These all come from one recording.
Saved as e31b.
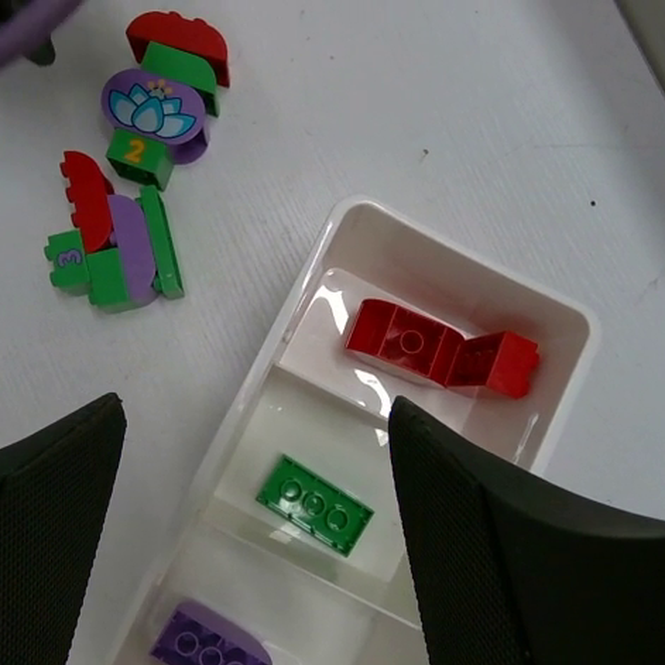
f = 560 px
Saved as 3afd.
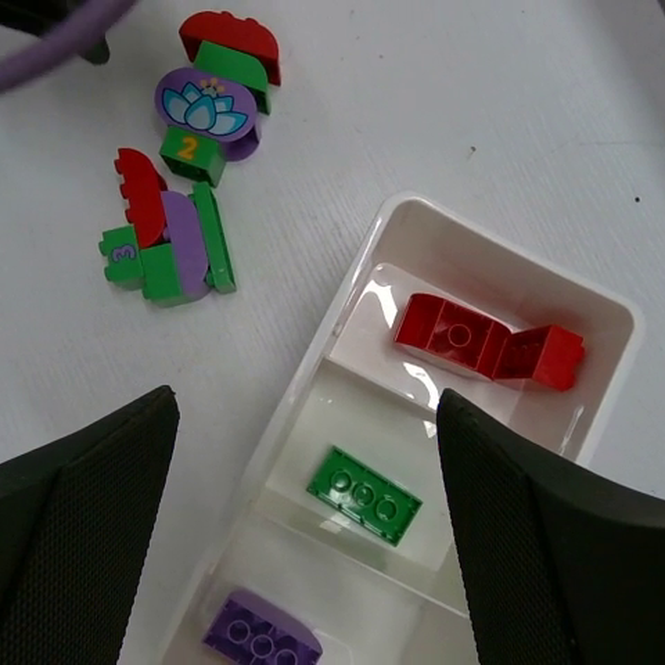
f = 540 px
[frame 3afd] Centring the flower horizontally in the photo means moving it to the right.
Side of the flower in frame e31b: left.
